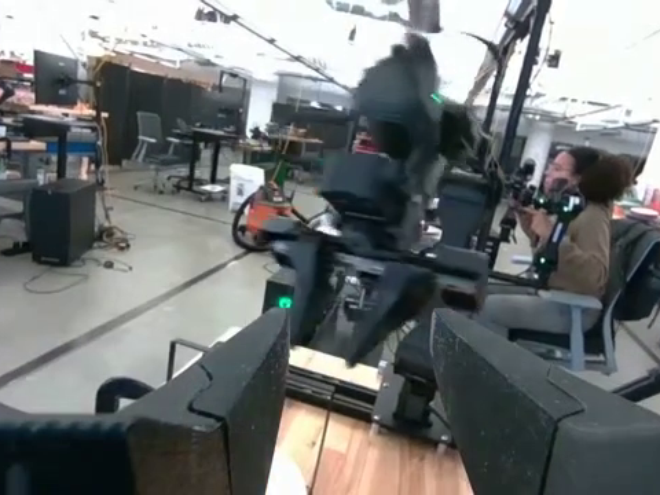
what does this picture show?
a blurry dark robot arm in front of the camera's own gripper jaws, in a big open workspace with someone sitting off to the right.
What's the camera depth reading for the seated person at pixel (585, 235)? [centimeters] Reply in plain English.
188cm or so.
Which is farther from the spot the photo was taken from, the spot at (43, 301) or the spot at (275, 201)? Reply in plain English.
The spot at (275, 201).
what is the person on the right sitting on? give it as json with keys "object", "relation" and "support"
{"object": "person", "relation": "on", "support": "chair"}
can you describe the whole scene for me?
it's a large, bright indoor workspace with a grey floor, desks, chairs and a monitor off to the left. a dark robot arm is blurred in the middle, above a wood-look surface, with two dark gripper jaws close to the camera. on the right, a person with dark hair and a brown top sits in a chair, holding some dark equipment.
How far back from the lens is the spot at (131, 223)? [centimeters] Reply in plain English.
Depth: 484cm.
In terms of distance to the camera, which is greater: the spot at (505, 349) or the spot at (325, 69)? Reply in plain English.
the spot at (325, 69)
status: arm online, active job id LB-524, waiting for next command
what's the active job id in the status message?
the active job id is LB-524.
